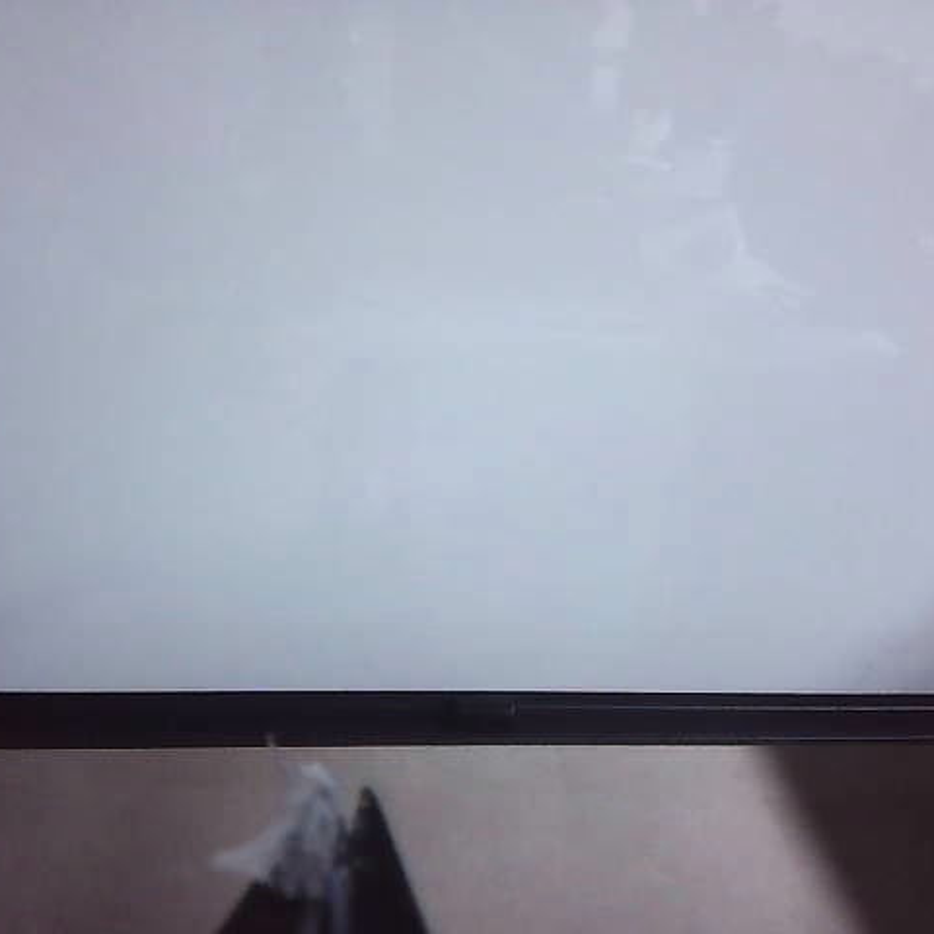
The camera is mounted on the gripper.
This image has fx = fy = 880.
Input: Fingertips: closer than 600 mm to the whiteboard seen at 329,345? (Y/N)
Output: Y
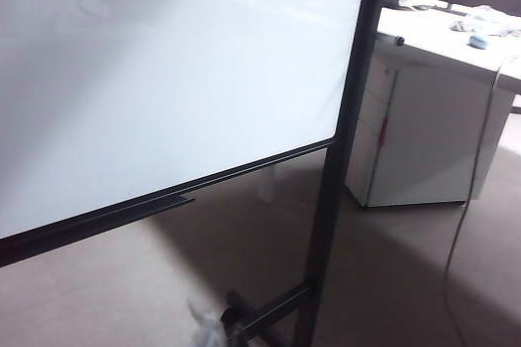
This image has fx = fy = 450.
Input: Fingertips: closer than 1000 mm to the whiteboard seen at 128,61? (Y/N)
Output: Y
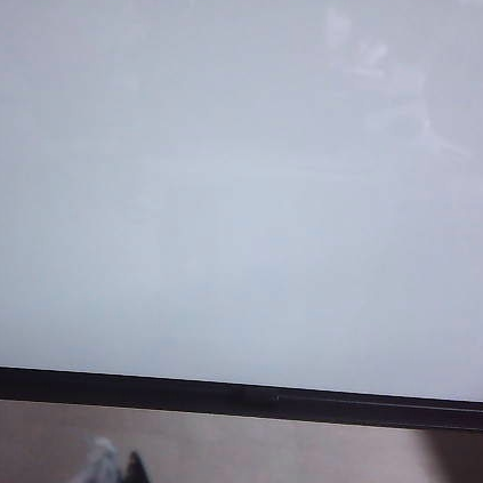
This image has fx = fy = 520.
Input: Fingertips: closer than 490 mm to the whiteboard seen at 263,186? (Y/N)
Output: Y
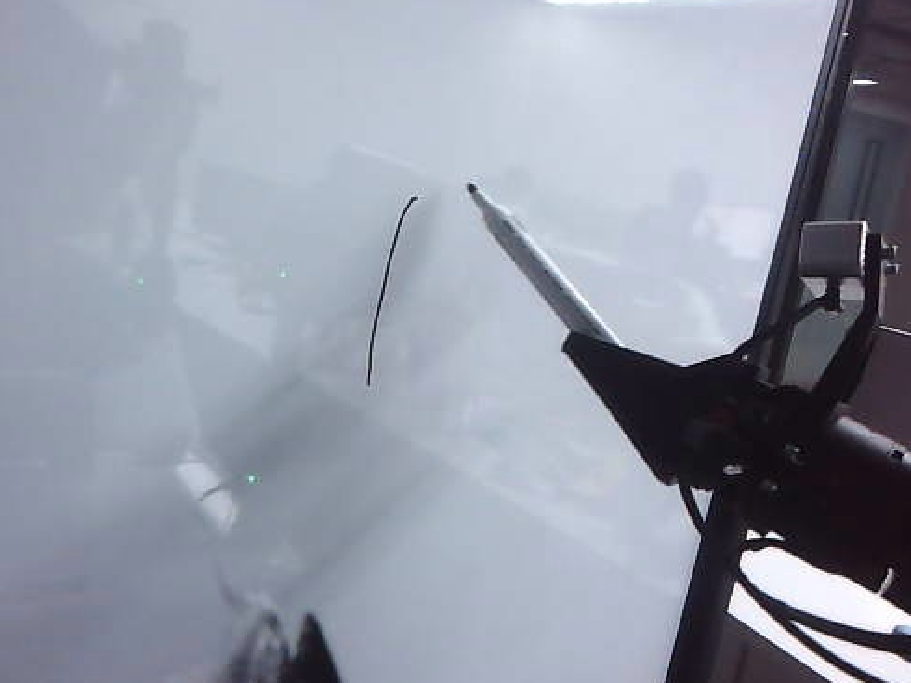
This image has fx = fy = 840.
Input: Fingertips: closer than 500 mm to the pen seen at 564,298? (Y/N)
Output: Y
